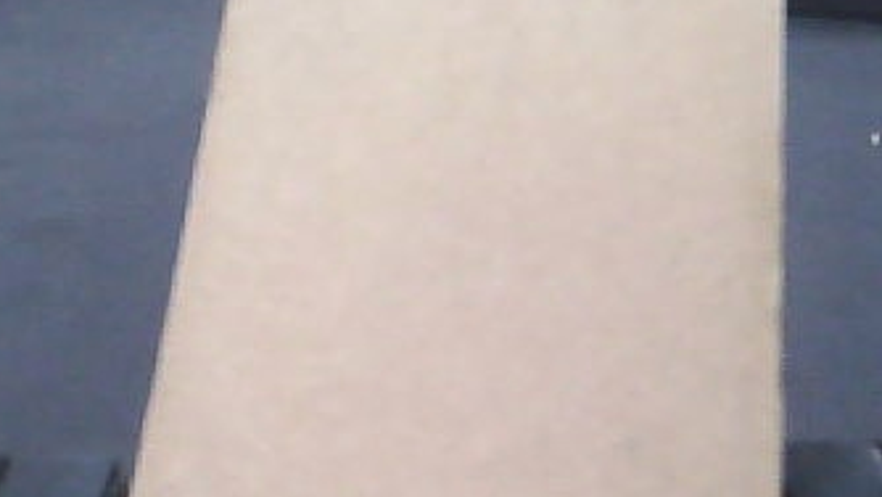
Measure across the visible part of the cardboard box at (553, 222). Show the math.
True size ≈ 4.2 cm
Edges: (186, 220), (780, 224)
Size in the image = √((780 - 186)² + (224 - 220)²) = 594 px
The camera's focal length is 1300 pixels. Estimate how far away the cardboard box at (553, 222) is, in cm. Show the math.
Distance = focal length · true size / size in the image = 1300 · 4.2 / 594 = 9.2 cm
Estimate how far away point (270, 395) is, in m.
0.088
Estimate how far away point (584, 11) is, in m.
0.093
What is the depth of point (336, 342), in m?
0.088
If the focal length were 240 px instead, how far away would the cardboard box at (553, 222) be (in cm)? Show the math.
Distance = focal length · true size / size in the image = 240 · 4.2 / 594 = 1.7 cm
